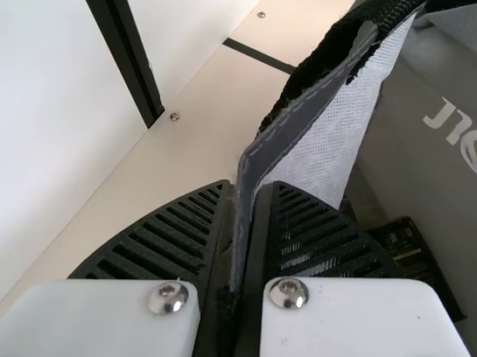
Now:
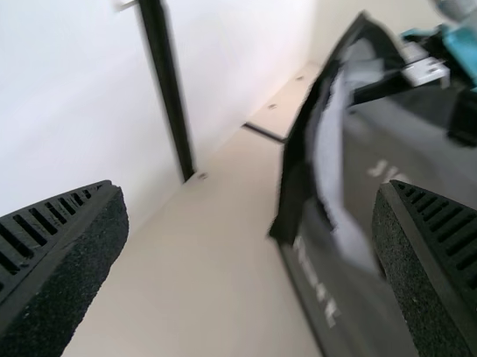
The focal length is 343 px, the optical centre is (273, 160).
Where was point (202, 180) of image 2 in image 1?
[174, 122]
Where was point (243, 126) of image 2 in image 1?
[224, 43]
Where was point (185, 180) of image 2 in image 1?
[151, 123]
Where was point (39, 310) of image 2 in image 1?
on the gripper
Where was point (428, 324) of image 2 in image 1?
on the gripper
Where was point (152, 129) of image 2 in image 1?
[84, 58]
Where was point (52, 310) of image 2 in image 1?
on the gripper
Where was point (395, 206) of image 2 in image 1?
on the gripper
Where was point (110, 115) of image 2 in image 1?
out of view
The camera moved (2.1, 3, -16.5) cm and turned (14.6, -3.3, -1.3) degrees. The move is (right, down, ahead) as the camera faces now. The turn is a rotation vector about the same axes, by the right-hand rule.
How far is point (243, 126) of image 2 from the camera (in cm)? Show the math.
Match in image 1: (224, 43)
Lens distortion: small
With the camera's turn undone = (224, 43) rotated by (-14.6, 3.3, 1.3) degrees = (248, 134)
Parallax in y = 134 - 126 = 8 px, too small to triangulate
Depth ≈ 77.5 cm
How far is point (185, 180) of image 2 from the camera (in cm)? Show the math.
Match in image 1: (151, 123)
Lens distortion: small
With the camera's turn undone = (151, 123) rotated by (-14.6, 3.3, 1.3) degrees = (172, 208)
Parallax in y = 208 - 180 = 28 px
Pixels from centre = 208 - 160 = 48 px
Depth = (focal length · move down - pixels from centre · move ahead) / parallax = (343 · 3 - 48 · (-16.5)) / 28 = (1029 - (-792)) / 28 = 1821 / 28 = 65.0 cm
